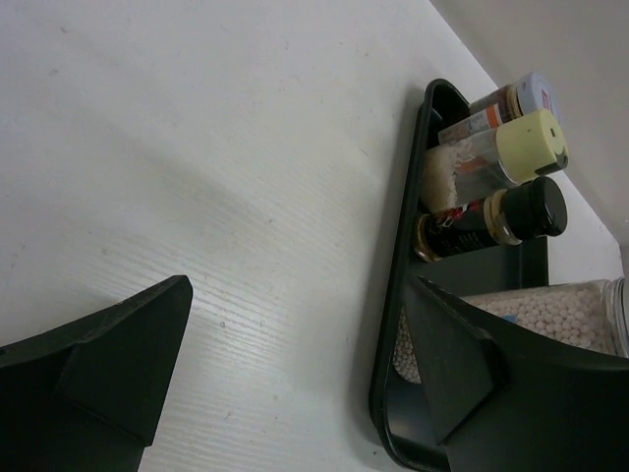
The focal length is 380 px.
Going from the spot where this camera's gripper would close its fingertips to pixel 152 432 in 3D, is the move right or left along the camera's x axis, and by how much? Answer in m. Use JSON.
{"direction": "left", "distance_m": 0.042}

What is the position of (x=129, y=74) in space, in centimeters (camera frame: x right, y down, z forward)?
(-9.3, -8.8, 19.9)

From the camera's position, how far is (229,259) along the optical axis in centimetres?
21.3

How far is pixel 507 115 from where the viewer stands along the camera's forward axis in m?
0.322

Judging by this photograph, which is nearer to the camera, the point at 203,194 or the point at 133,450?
the point at 133,450

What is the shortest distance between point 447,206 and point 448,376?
9.85 inches

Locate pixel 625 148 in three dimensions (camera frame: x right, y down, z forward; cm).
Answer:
(49.6, -14.4, 59.0)

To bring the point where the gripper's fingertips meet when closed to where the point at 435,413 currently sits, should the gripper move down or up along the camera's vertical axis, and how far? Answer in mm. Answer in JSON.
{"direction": "down", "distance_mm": 34}

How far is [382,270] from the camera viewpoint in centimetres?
29.1

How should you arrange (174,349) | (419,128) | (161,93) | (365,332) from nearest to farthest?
(174,349) < (161,93) < (365,332) < (419,128)

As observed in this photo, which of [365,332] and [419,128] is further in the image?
[419,128]

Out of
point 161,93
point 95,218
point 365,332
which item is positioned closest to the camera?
point 95,218

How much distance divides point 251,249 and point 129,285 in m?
0.070

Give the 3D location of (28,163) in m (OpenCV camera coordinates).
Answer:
(-0.120, -0.033, 0.162)

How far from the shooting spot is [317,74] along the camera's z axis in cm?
29.4

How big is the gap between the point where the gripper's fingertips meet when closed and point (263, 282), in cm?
7.6

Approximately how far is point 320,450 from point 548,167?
0.246 m

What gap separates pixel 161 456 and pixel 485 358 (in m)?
0.154

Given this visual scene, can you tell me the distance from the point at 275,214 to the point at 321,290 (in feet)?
0.188

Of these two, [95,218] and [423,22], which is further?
[423,22]

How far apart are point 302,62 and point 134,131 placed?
0.146 meters

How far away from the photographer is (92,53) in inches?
7.47

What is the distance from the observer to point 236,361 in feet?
0.662

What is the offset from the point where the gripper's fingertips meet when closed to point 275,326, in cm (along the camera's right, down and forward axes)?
(-1.3, 3.3, 7.2)

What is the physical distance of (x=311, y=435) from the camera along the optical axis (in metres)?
0.220

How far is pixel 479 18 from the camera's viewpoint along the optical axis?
19.12 inches

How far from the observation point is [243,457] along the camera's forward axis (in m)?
0.193
